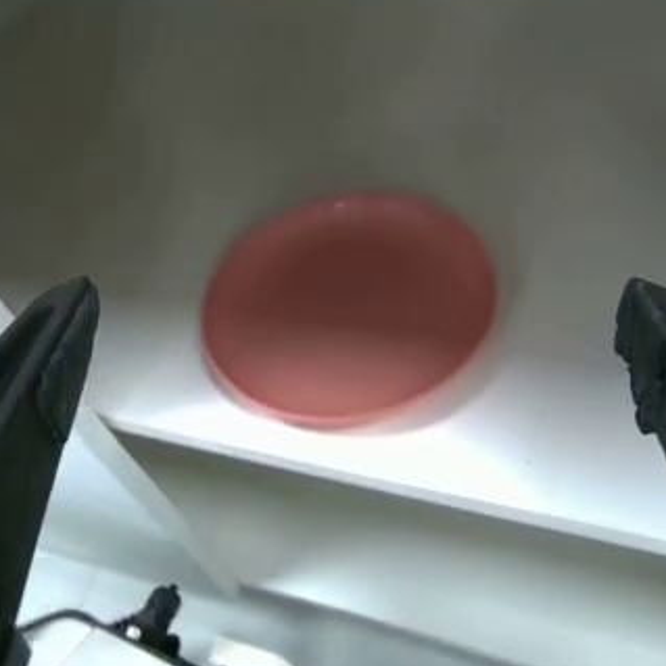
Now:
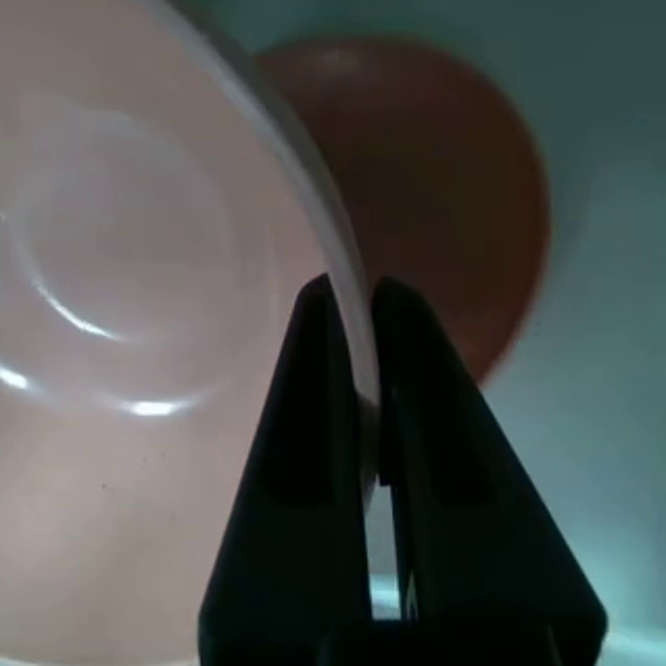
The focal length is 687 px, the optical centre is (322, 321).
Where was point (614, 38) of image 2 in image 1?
[553, 222]
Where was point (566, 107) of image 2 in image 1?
[527, 249]
